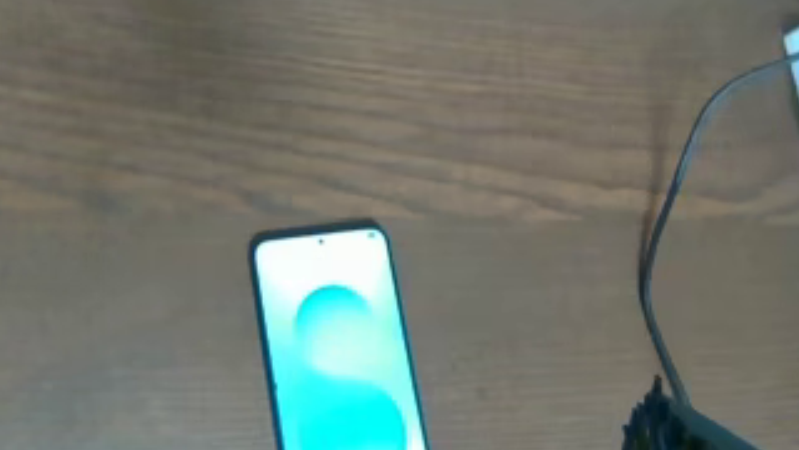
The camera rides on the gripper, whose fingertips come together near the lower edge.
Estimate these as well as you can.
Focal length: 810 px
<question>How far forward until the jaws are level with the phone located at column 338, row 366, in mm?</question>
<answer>244mm</answer>
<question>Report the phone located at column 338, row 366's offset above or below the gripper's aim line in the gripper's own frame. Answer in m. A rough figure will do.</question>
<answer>Down by 0.20m</answer>
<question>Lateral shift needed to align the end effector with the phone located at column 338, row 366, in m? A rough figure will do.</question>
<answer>Right by 0.02m</answer>
